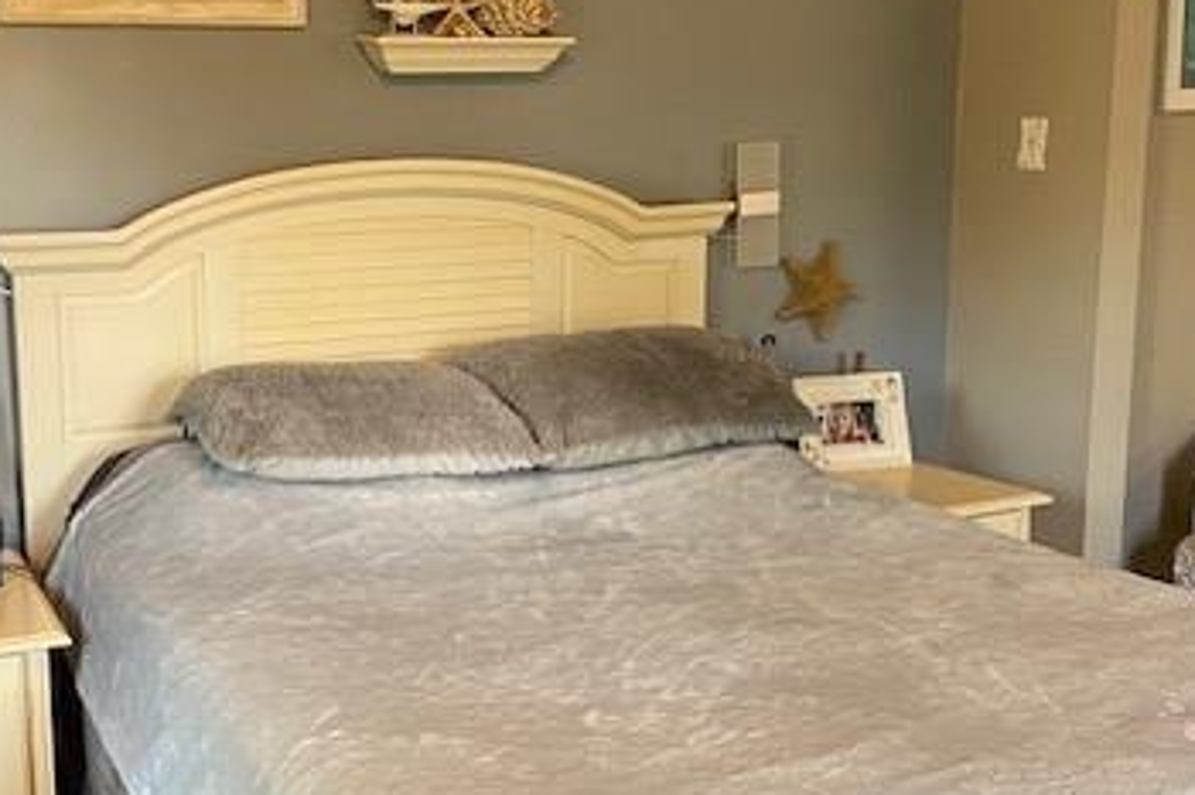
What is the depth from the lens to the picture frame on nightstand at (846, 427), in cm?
375.6
